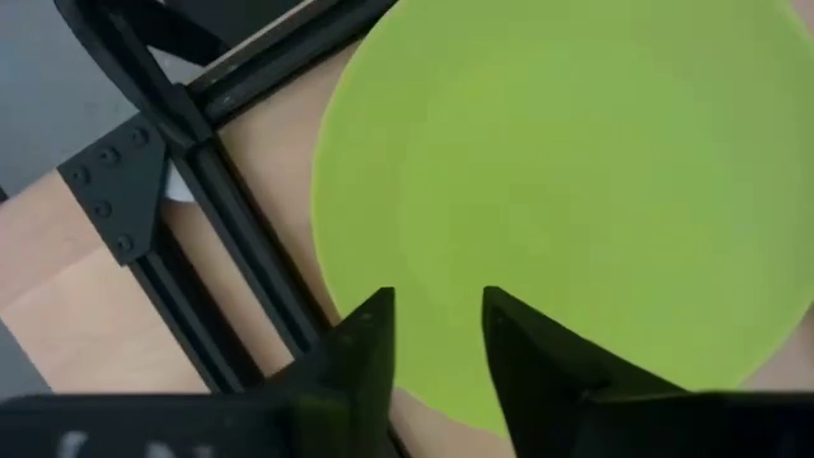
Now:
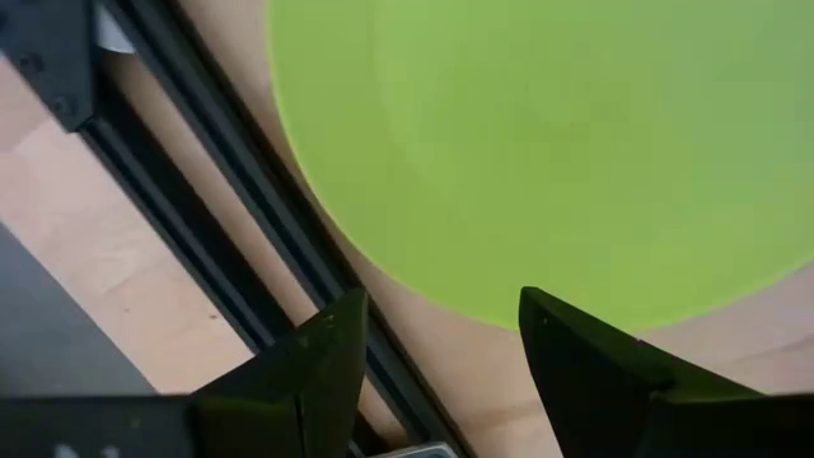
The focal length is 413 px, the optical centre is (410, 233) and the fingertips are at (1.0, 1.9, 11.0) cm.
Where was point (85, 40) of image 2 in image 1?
[157, 190]
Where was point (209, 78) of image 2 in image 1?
[253, 218]
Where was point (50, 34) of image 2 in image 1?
[125, 188]
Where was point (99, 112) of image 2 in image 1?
[154, 247]
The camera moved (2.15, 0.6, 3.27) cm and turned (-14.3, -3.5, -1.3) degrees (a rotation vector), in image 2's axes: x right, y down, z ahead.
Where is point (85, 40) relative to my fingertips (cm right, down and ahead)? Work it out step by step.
Match in image 1: (157, 190)
Lens distortion: small
With the camera's turn undone = (157, 190) rotated by (14.3, 3.5, 1.3) degrees = (179, 78)
Shift in x = 179 - 85 = 94 px
Pixels from centre = 179 - 410 = -231 px
Depth = (focal length * move right - pixels from centre * move ahead) / shift = (413 * 2.15 - (-231) * 3.27) / 94 = (887.95 - (-755.37)) / 94 = 1643.32 / 94 = 17.5 cm
Right of the camera: about -14.0 cm
Down from the camera: about -8.3 cm
From the fingertips = (right, down, depth) - fingertips = (-14.0, -8.3, 17.5) - (1.0, 1.9, 11.0) = (-15.0, -10.2, 6.5) cm
Between the fingers? no
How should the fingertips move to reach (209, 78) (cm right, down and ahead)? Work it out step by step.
Match in image 1: (253, 218)
Lens distortion: small
With the camera's turn undone = (253, 218) rotated by (14.3, 3.5, 1.3) degrees = (277, 110)
Shift in x = 277 - 209 = 68 px
Pixels from centre = 277 - 410 = -133 px
Depth = (focal length * move right - pixels from centre * move ahead) / shift = (413 * 2.15 - (-133) * 3.27) / 68 = (887.95 - (-434.91)) / 68 = 1322.86 / 68 = 19.5 cm
Right of the camera = (x - centre x) * depth / focal length = (209 - 410) * 19.5 / 413 = -9.5 cm
Down from the camera = (y - centre y) * depth / focal length = (78 - 233) * 19.5 / 413 = -7.3 cm
From the fingertips = (right, down, depth) - fingertips = (-9.5, -7.3, 19.5) - (1.0, 1.9, 11.0) = (-10.5, -9.2, 8.5) cm
Between the fingers? no
